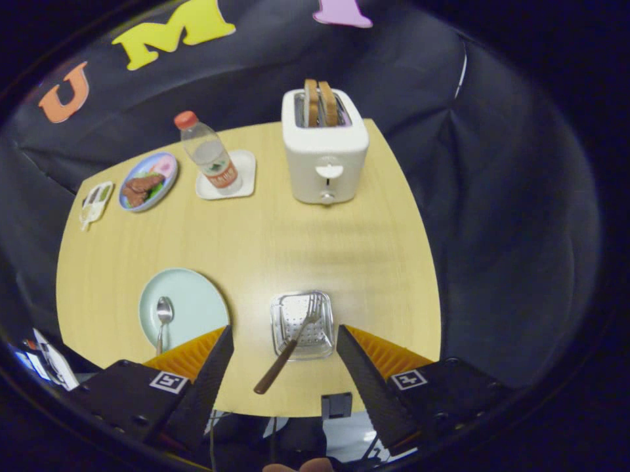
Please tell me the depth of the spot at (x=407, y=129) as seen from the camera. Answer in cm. Approximately 61.9 cm
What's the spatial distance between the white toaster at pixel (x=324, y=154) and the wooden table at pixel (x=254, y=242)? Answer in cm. Approximately 21.9 cm
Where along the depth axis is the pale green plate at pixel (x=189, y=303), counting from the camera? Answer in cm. Approximately 31.5 cm
